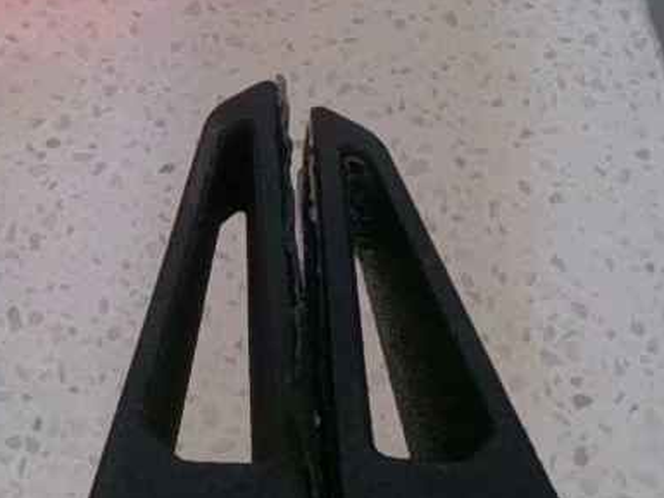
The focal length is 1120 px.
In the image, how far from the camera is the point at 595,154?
31.0 centimetres

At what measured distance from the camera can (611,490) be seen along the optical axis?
27.7cm

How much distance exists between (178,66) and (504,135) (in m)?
0.09

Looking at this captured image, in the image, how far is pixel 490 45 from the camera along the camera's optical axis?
1.044 ft

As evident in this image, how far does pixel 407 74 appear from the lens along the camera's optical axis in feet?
1.02

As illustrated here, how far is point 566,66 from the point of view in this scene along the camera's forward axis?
31.9 centimetres

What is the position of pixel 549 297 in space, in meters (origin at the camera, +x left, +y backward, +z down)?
(-0.053, -0.293, 0.011)

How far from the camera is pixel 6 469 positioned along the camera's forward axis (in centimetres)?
25.7

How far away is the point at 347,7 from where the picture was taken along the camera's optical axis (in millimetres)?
317

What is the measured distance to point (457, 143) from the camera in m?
0.30

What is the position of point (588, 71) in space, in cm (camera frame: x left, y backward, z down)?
(-7.0, -32.0, -5.0)

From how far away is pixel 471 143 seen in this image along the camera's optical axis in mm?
306

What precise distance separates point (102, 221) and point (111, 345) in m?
0.03

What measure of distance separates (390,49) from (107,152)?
0.276 feet

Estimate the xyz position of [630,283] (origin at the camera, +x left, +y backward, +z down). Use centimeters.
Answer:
(-7.4, -29.7, 0.8)
